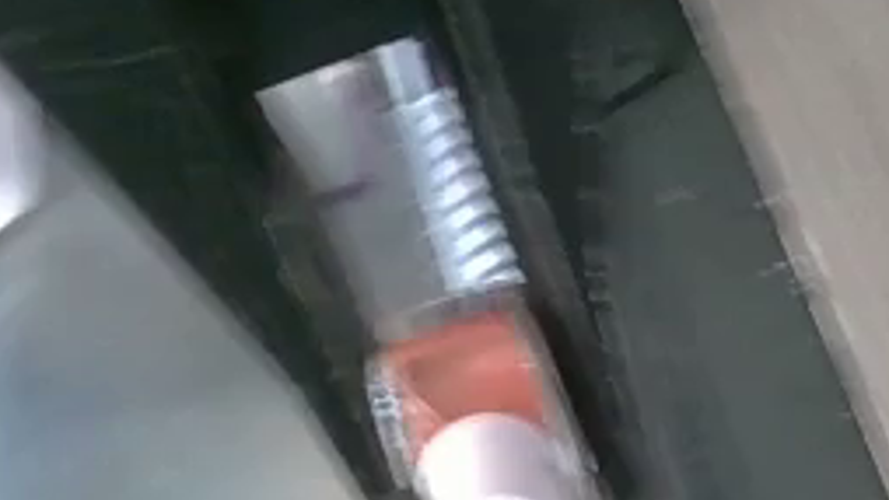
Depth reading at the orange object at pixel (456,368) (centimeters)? Along the camera's viewing axis, the orange object at pixel (456,368) is 15.7 cm out.
